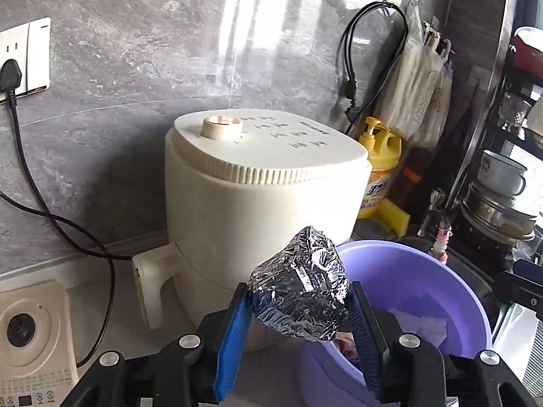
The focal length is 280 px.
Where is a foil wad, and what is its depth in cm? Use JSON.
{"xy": [299, 289], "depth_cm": 11.4}
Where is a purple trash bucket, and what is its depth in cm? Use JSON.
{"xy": [400, 277], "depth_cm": 31.7}
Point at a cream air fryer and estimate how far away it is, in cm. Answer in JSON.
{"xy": [248, 177], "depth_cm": 19.7}
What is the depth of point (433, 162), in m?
0.669
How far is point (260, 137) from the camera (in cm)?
25.6
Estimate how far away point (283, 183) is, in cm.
20.6
